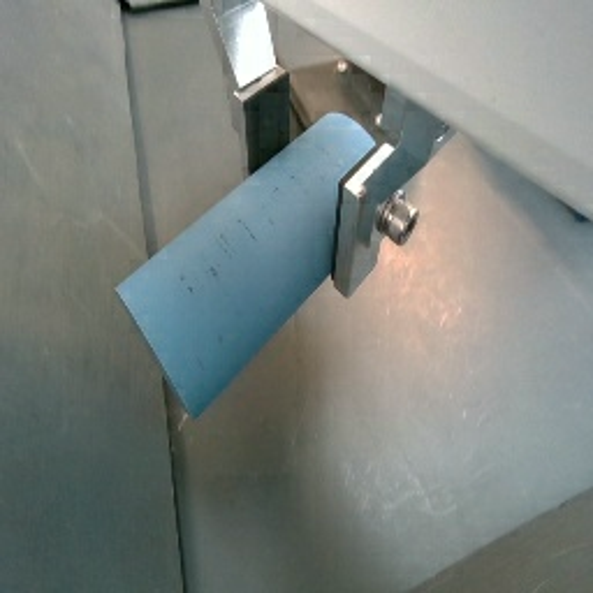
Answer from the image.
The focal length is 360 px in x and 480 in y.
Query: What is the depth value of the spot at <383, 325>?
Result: 21.2 centimetres.
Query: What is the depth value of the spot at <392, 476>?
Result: 17.0 centimetres.
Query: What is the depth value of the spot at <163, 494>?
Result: 15.2 centimetres.
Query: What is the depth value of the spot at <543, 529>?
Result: 14.9 centimetres.
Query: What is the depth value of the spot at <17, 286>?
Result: 15.2 centimetres.
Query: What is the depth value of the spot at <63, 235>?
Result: 18.4 centimetres.
